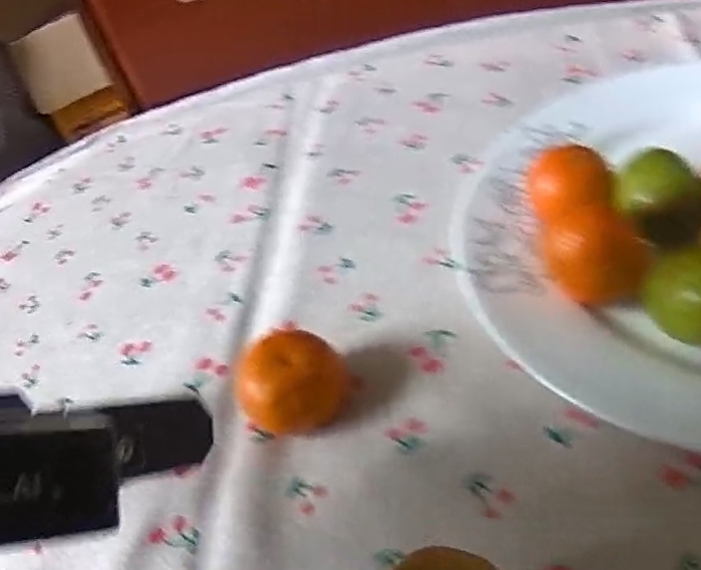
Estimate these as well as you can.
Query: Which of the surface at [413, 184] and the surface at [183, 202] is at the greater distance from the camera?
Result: surface at [183, 202]
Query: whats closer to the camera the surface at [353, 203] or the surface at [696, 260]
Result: surface at [696, 260]
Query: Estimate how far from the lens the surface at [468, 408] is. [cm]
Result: 21.4
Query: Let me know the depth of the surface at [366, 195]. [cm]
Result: 31.0
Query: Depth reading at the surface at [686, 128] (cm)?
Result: 27.5
